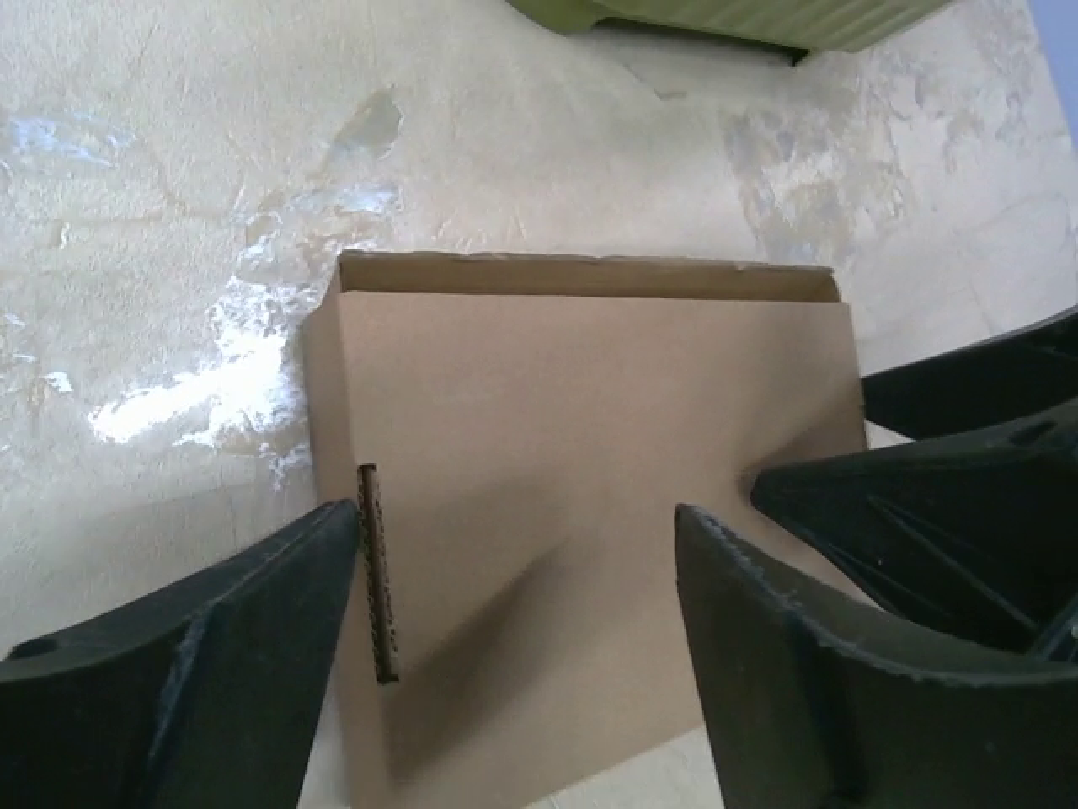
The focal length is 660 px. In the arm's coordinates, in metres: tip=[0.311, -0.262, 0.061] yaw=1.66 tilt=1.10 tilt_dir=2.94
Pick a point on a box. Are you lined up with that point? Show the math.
Box: pixel (529, 408)
Going straight down, the gripper lands at: (482, 519)
Error right in the image ≈ 0.013 m
Error up in the image ≈ 0.028 m
Image right, in the arm's axes = (cos(yaw), sin(yaw)) = (cos(1.66), sin(1.66)) = (-0.089, 0.996)
Image up, in the arm's axes = (-sin(yaw), cos(yaw)) = (-0.996, -0.089)
Move = error right * image right + error up * image up = 0.013 * (-0.089, 0.996) + 0.028 * (-0.996, -0.089) = (-0.029, 0.010) m
New position = tip + move = (0.311, -0.262) + (-0.029, 0.010) = (0.282, -0.252) m
Distance to move = sqrt((-0.029)^2 + 0.010^2) = 0.031 m
Lined up (within 0.02 m)? 0.031 >= 0.02, so no
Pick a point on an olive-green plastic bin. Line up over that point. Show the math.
Olive-green plastic bin: pixel (832, 29)
Going straight down, the gripper lands at: (482, 519)
Error right in the image ≈ 0.146 m
Error up in the image ≈ 0.197 m
Image right, in the arm's axes = (cos(yaw), sin(yaw)) = (cos(1.66), sin(1.66)) = (-0.089, 0.996)
Image up, in the arm's axes = (-sin(yaw), cos(yaw)) = (-0.996, -0.089)
Move = error right * image right + error up * image up = 0.146 * (-0.089, 0.996) + 0.197 * (-0.996, -0.089) = (-0.209, 0.128) m
New position = tip + move = (0.311, -0.262) + (-0.209, 0.128) = (0.102, -0.134) m
Distance to move = sqrt((-0.209)^2 + 0.128^2) = 0.245 m
Lined up before the move (within 0.02 m)? 0.245 >= 0.02, so no
